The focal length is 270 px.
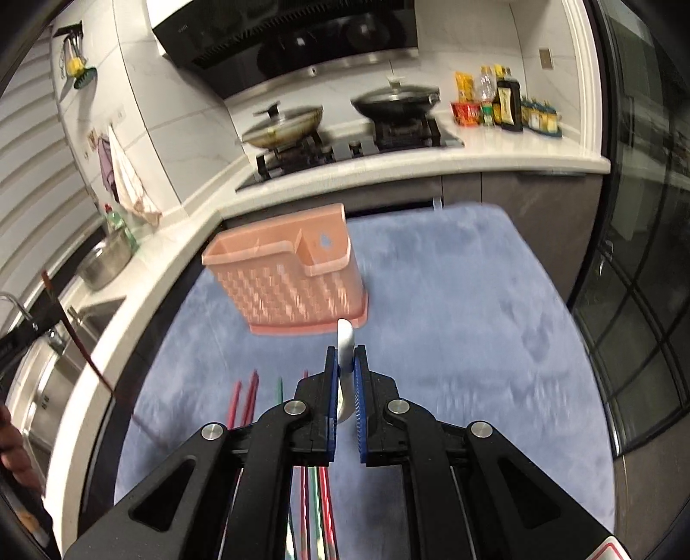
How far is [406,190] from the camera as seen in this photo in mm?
696

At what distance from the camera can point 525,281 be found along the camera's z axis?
0.335 meters

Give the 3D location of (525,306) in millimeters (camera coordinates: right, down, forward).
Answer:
(246, 23, 307)

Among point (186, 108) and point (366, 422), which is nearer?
point (366, 422)

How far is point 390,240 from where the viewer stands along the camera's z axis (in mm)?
483

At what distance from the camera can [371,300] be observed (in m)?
0.389

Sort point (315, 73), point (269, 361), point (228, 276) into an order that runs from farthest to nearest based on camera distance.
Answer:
point (315, 73), point (269, 361), point (228, 276)

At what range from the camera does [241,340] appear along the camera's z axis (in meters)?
0.396

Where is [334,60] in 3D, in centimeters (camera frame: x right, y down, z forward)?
(-5.0, -94.1, 79.8)

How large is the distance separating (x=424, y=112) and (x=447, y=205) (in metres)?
0.358

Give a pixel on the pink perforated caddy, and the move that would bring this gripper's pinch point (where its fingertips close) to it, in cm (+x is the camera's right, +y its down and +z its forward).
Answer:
[289, 284], offset (-7.0, -4.3, 18.4)

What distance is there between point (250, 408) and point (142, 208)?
82.9 centimetres

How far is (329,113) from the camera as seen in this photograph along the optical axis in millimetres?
1033

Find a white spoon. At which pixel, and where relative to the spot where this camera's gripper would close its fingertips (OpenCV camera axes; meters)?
[345, 340], offset (-0.002, -0.012, -0.004)

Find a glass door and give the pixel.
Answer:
(647, 301)

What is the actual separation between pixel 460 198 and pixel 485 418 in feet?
2.102

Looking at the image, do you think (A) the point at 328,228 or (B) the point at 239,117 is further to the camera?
(B) the point at 239,117

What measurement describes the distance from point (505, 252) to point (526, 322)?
14.6 centimetres

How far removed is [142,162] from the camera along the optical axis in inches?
24.86

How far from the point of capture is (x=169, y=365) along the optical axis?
392 millimetres
